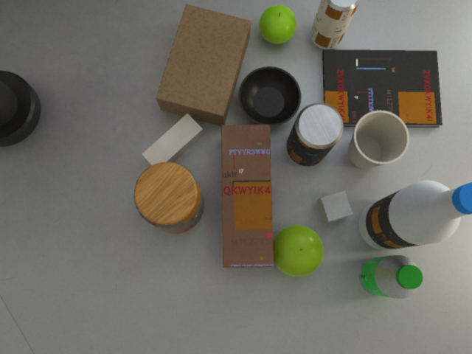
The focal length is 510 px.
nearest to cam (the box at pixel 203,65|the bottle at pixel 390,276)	The bottle.
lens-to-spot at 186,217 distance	0.677 m.
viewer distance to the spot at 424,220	0.573 m.
